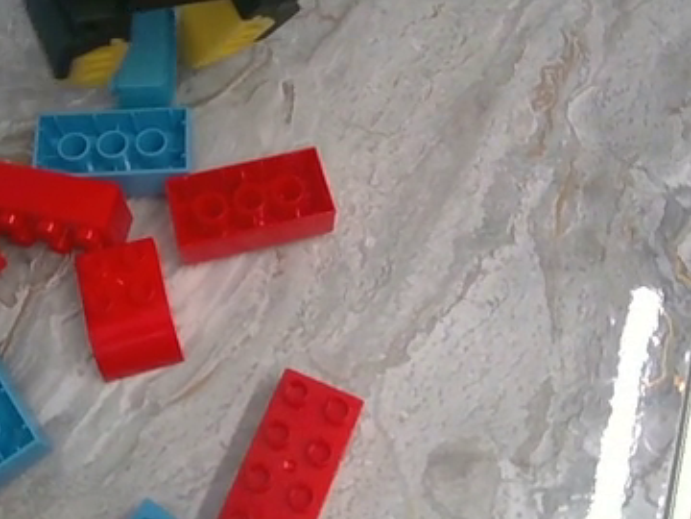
Q: Guess how far the spot at column 490, row 104 is from the lens. Use cm. A rough figure will do. Digits only.
A: 35
Q: For this image, is the camera closer to the spot at column 411, row 481 or not, when compared with the spot at column 480, row 173?
A: Yes.
Q: What depth would a depth sensor at the camera report for the spot at column 565, row 423 in cm? A rough figure will do. Digits only.
A: 30
